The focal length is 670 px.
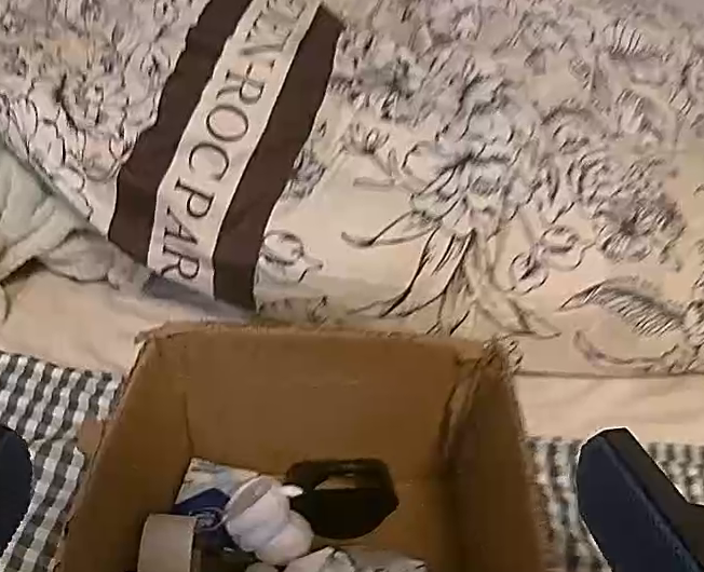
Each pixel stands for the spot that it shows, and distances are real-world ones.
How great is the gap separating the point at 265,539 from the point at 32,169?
413 mm

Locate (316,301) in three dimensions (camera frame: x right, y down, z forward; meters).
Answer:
(-0.029, 0.013, 0.546)

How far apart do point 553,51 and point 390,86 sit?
0.221m

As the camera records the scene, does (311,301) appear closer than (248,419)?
No

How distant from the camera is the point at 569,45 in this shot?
2.283 ft

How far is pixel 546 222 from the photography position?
0.564 metres

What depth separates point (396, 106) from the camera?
565 millimetres

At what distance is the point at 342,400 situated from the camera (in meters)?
0.443

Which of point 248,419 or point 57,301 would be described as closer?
point 248,419

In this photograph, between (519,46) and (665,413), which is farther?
(519,46)

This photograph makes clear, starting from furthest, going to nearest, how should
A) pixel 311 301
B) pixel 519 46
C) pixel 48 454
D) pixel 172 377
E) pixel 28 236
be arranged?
pixel 519 46 > pixel 28 236 > pixel 311 301 > pixel 48 454 > pixel 172 377

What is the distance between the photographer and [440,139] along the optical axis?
1.838 ft

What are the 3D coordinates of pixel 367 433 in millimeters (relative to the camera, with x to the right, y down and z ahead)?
(12, 104, 462)

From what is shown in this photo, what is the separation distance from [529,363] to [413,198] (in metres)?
0.185

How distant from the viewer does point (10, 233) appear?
0.591 m

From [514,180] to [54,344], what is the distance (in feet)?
1.470

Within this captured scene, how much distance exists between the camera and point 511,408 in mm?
379

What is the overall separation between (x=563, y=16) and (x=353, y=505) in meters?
0.598

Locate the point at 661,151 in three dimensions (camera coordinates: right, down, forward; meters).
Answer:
(0.338, -0.140, 0.660)

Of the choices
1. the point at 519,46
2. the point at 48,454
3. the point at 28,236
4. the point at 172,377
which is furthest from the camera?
the point at 519,46

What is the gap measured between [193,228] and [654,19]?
2.107 feet

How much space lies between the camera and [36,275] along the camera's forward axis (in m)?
0.660

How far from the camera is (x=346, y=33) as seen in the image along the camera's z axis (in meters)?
0.602
